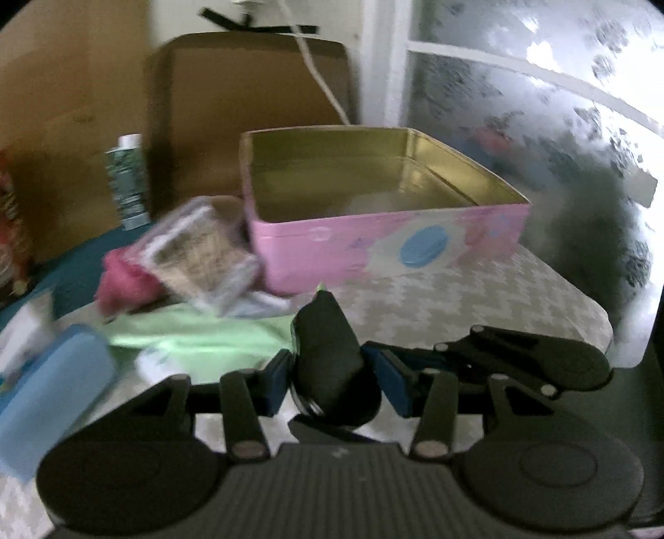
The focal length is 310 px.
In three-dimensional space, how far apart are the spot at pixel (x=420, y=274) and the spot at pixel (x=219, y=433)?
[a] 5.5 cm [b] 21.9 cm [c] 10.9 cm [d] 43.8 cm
b
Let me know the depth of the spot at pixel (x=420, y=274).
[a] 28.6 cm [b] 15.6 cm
a
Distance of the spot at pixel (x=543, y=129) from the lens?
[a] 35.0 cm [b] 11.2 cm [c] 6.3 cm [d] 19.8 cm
a
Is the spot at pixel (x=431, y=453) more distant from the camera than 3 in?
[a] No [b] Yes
a
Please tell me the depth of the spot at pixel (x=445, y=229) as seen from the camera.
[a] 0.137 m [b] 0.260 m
b
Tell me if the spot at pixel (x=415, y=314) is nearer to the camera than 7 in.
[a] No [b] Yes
a
